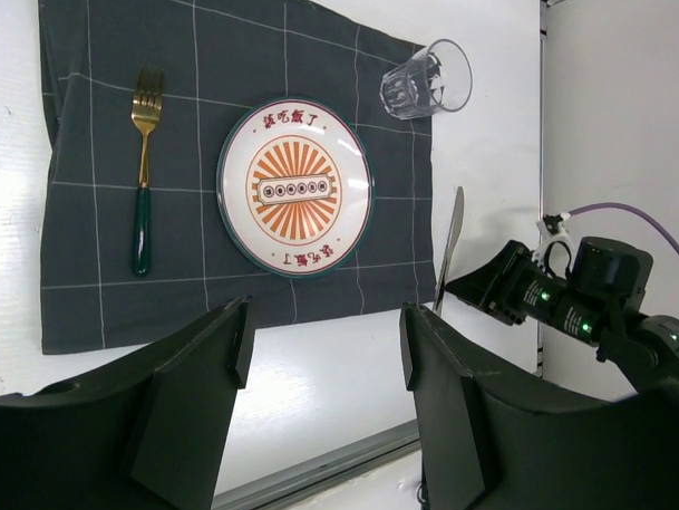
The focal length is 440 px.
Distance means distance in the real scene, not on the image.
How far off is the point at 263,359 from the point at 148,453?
1.405 ft

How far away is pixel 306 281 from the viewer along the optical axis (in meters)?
0.514

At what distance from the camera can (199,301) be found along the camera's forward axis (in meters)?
0.444

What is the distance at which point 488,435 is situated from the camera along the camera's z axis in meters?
0.065

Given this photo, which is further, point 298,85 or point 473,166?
point 473,166

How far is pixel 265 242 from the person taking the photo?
1.578 feet

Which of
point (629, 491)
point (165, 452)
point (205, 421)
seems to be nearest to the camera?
point (629, 491)

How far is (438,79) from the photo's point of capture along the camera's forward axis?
22.11 inches

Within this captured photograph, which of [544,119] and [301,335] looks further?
[544,119]

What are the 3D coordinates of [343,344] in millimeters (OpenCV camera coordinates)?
(6, 114, 559)

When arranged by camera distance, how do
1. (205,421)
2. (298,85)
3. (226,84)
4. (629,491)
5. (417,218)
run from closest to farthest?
(629,491), (205,421), (226,84), (298,85), (417,218)

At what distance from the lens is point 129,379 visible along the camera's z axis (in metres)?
0.081

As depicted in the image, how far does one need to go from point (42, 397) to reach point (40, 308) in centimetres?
35.8

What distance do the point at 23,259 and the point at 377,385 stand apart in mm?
429

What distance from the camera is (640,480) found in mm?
37

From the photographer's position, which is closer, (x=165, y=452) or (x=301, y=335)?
(x=165, y=452)

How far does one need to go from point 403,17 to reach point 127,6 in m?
0.350

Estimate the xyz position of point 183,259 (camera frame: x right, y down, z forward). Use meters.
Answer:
(-0.155, 0.005, 0.436)

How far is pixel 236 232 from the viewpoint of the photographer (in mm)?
461

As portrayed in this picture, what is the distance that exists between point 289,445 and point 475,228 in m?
0.428

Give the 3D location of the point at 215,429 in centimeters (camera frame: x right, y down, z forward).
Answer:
(-3.3, 4.7, 11.6)

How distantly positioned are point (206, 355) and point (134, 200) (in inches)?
13.63

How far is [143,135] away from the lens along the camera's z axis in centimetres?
40.7
